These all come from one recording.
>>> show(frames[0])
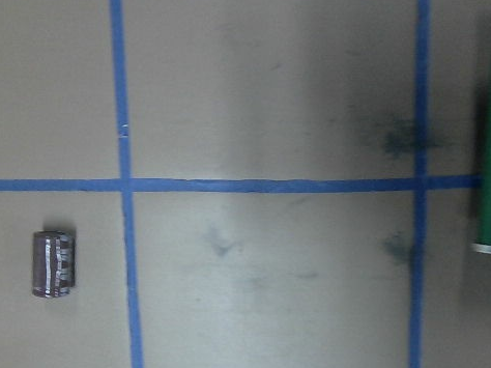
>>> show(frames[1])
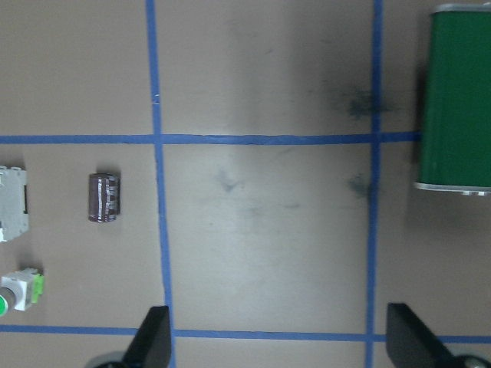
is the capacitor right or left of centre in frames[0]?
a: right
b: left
b
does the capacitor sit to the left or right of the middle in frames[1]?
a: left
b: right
a
